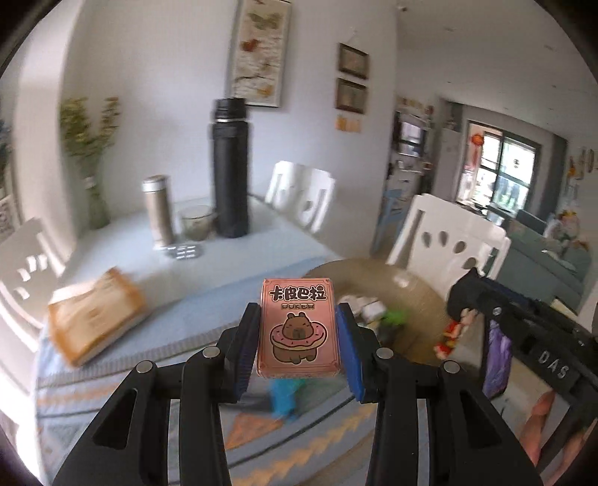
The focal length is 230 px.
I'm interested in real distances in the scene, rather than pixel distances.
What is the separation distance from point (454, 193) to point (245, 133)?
5.438 metres

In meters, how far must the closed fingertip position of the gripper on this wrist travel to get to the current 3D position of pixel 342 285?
0.316

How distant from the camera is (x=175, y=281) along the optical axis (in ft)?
1.470

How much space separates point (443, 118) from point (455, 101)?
58.9 cm

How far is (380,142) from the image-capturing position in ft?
4.683

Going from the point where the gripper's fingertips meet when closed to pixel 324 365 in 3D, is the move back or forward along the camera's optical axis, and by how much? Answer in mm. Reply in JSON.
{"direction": "back", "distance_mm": 31}

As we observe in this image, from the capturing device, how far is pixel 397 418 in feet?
0.152

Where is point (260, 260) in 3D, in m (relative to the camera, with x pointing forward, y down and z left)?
(0.552, 0.025, 0.087)

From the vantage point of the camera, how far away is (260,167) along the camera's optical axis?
1.062m

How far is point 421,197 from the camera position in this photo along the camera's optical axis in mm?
677

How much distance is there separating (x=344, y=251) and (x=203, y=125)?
51.54 inches

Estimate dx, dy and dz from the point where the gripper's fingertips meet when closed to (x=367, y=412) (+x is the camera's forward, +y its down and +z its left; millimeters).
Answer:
(108, 180, -95)

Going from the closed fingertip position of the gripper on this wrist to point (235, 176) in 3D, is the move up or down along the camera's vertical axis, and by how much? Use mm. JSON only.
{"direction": "up", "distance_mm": 220}

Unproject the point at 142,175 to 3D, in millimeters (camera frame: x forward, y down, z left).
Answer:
(747, -301, 624)

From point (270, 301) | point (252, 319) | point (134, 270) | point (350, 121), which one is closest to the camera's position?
point (252, 319)

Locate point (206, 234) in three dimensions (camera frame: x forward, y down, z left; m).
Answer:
(0.615, -0.043, 0.253)

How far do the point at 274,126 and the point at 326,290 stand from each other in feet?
3.514

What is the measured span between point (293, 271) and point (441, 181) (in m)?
5.157

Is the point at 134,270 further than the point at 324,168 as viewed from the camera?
No

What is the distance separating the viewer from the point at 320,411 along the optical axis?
0.242 meters

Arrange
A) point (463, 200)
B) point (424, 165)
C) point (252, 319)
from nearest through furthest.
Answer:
point (252, 319) < point (424, 165) < point (463, 200)

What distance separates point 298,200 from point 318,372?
0.825m

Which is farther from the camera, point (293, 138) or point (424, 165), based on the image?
point (424, 165)

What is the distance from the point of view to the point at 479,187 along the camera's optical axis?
406.5 cm

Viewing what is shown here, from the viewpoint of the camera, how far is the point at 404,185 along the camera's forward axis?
3820 millimetres

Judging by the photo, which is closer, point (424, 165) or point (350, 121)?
point (350, 121)

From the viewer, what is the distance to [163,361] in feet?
0.913
